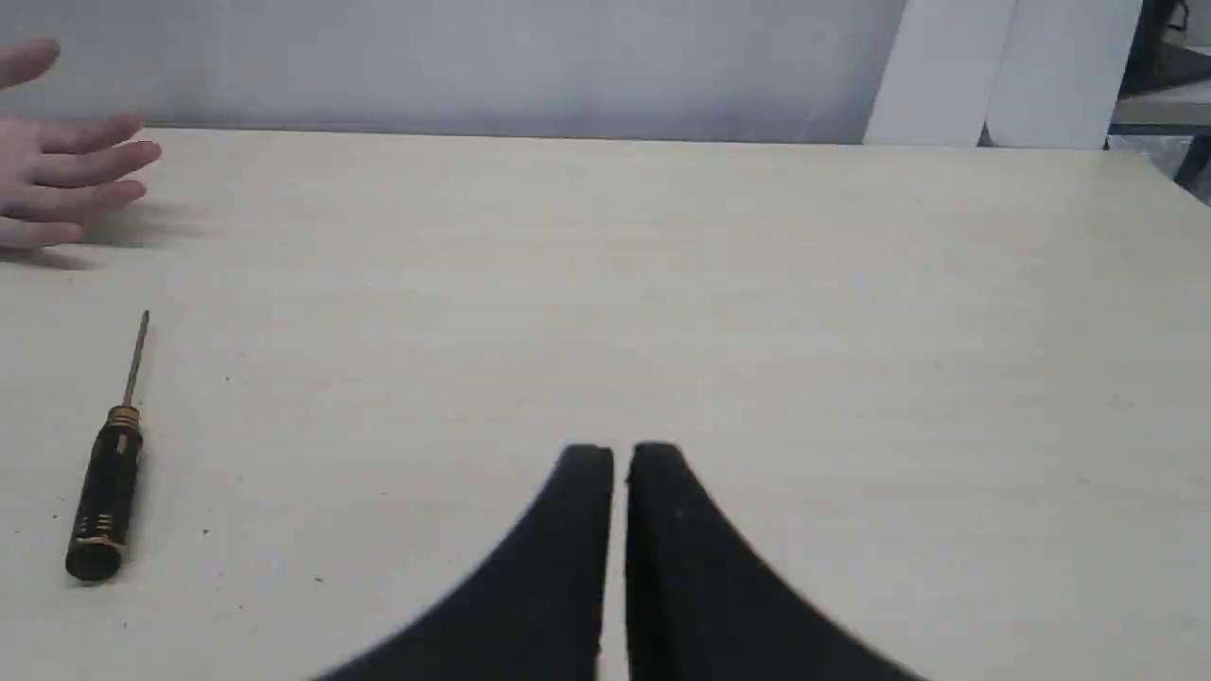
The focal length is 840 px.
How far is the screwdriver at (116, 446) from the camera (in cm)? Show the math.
Physical size ~ 1.9 cm
Endpoints: (93, 442), (141, 452)
Size in pixels = sqrt((141 - 93)**2 + (452 - 442)**2) = 49 px
Depth = focal length * physical size / size in pixels = 840 * 1.9 / 49 = 32.6 cm
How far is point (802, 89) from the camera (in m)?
0.691
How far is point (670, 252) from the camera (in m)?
0.534
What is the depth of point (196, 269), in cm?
48.0
